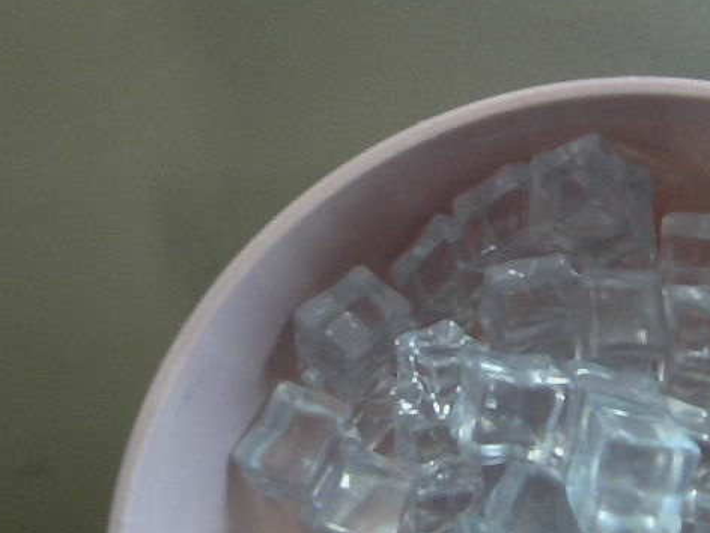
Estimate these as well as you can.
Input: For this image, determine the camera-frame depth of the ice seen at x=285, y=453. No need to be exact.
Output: Its depth is about 18 centimeters.
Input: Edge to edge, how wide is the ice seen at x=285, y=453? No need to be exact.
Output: About 2 centimeters, judging by the image.
